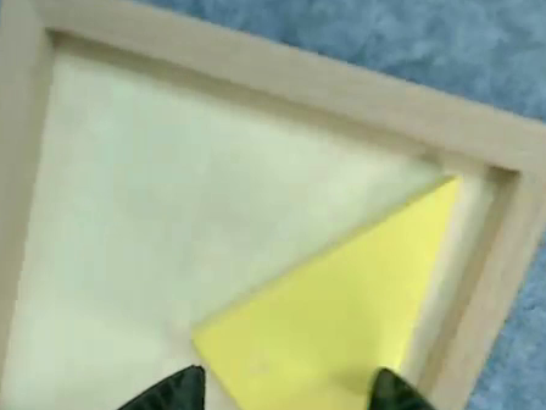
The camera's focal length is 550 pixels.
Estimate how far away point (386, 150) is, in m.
0.12
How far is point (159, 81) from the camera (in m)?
0.12
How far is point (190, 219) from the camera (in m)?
0.13
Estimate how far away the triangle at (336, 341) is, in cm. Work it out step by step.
Actual size ≈ 4.3 cm
Edges: (229, 307), (402, 362)
Apparent size = √((402 - 229)² + (362 - 307)²) = 182 px
Distance from the camera = focal length · actual size / apparent size = 550 · 4.3 / 182 = 13.0 cm
